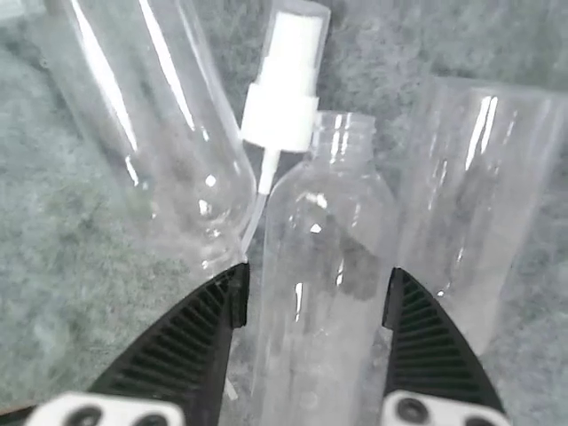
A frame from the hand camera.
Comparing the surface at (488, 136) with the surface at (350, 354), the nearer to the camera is the surface at (488, 136).
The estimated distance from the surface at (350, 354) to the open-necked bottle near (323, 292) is thirty-four millimetres.
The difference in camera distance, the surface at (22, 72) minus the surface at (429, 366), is forty-four millimetres.
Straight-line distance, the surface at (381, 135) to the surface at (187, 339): ninety-nine millimetres.
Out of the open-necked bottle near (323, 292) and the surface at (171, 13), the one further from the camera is the open-necked bottle near (323, 292).
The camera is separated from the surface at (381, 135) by one hundred fifty millimetres.
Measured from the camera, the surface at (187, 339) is ninety-nine millimetres away.
